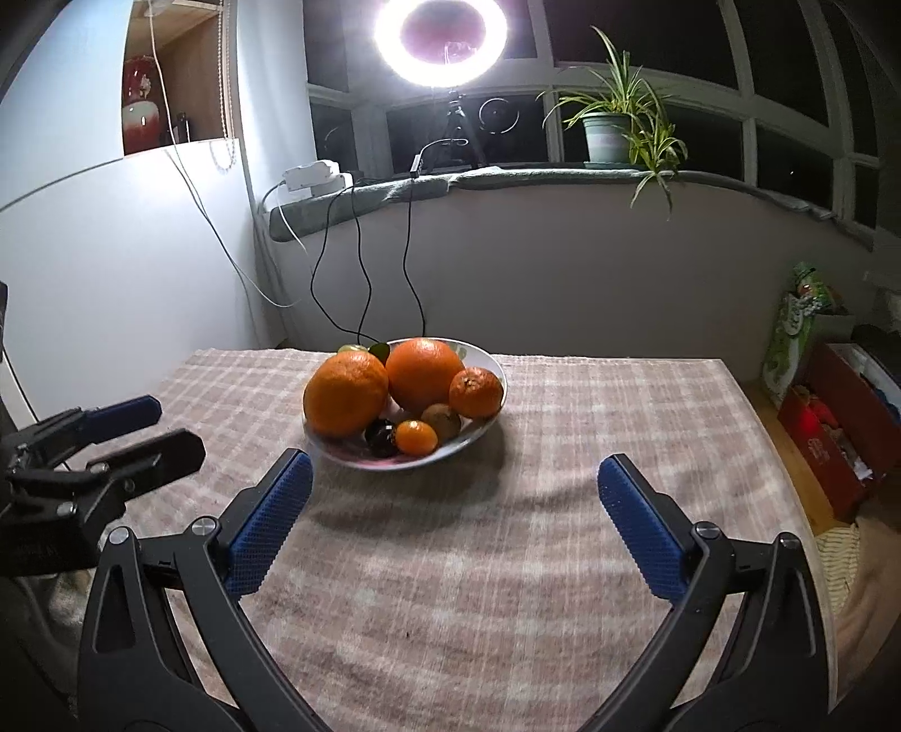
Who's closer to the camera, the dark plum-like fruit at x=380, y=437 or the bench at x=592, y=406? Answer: the dark plum-like fruit
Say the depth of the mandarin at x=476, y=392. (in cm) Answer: 23.8cm
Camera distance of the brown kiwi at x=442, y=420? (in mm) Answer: 247mm
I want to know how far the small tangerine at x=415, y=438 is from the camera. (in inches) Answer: 9.1in
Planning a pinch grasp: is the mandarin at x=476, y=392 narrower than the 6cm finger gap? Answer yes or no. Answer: yes
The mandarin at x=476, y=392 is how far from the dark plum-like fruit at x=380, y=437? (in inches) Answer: 3.0in
